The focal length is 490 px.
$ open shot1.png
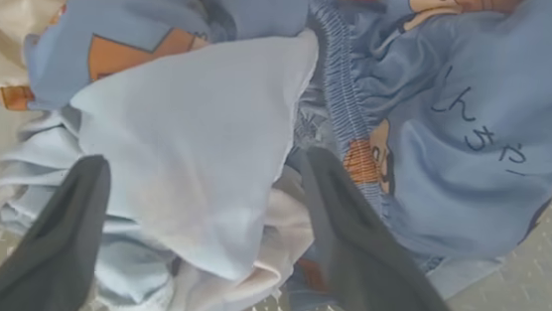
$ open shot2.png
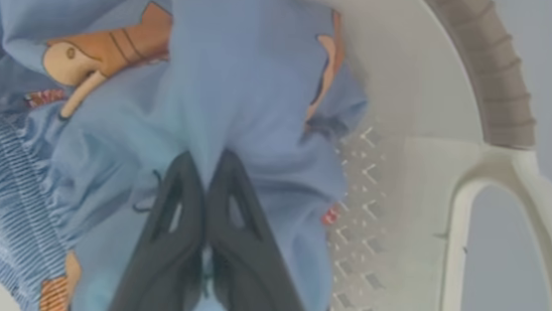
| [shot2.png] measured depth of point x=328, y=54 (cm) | 12.2 |
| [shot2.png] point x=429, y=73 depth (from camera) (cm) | 13.1 |
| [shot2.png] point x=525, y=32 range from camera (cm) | 31.3 |
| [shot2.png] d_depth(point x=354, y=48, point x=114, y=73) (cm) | 2.4 |
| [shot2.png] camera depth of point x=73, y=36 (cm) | 12.2 |
